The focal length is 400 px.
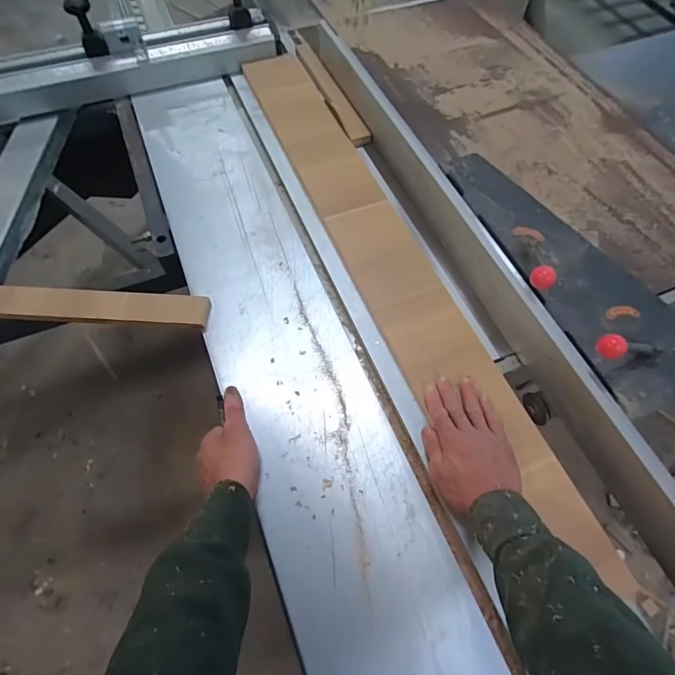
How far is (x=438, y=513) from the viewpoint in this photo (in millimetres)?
529

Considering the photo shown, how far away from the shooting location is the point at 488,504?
0.441 metres

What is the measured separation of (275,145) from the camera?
0.848m

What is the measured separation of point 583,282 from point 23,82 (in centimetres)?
115.8

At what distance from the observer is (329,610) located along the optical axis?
0.472 meters

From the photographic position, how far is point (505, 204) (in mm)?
698

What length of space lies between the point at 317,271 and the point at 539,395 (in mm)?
411

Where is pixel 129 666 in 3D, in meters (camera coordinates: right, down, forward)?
(-0.159, 0.253, 0.310)

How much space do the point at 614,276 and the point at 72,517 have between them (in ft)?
5.270

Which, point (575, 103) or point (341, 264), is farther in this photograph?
point (575, 103)

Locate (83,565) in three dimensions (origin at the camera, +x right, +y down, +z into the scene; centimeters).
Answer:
(-80.0, 71.7, 127.0)

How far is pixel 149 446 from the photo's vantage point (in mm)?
1417

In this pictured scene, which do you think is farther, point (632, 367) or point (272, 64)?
point (272, 64)

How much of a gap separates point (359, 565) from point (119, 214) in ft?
6.148

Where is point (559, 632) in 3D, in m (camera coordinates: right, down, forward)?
(0.168, 0.223, 0.305)

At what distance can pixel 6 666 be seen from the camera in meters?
1.143

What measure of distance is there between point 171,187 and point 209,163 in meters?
0.091

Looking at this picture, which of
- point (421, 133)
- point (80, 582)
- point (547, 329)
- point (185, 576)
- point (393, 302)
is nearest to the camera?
point (185, 576)

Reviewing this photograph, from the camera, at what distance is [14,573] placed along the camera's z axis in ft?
4.031

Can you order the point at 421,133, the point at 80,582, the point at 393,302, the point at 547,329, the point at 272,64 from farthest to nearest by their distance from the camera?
the point at 80,582, the point at 272,64, the point at 421,133, the point at 393,302, the point at 547,329

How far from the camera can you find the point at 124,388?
1493mm

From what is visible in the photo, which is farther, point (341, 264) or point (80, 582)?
point (80, 582)

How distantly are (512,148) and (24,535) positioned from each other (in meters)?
1.755
